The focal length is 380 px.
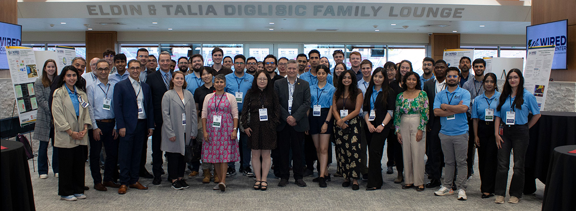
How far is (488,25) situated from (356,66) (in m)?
7.64

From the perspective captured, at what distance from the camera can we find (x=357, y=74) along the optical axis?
17.4 feet

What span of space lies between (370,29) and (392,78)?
7.85 metres

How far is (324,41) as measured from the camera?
13273 mm

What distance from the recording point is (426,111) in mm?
4145

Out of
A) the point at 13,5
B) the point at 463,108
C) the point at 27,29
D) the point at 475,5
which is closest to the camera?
the point at 463,108

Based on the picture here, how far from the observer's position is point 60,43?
44.0ft

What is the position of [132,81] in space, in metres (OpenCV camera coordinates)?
(-1.73, -0.26, 4.23)

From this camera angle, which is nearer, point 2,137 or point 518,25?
point 2,137

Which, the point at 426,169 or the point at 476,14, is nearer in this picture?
the point at 426,169

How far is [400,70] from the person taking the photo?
491cm

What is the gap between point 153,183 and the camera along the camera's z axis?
458cm

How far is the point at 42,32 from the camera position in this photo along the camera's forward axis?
522 inches

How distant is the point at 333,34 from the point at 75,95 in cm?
1030

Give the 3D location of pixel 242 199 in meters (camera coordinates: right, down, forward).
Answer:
(-0.48, 0.99, 3.99)

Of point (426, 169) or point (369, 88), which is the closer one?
point (369, 88)

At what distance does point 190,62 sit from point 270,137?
2491 millimetres

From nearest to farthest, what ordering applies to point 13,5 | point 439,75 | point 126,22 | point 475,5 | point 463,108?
point 463,108
point 439,75
point 13,5
point 475,5
point 126,22

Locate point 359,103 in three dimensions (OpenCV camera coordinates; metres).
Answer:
(0.81, -0.02, 4.27)

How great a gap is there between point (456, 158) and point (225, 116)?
256 cm

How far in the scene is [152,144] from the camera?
4535 millimetres

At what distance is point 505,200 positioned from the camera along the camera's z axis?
3.98 metres

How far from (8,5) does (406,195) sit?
21.9ft
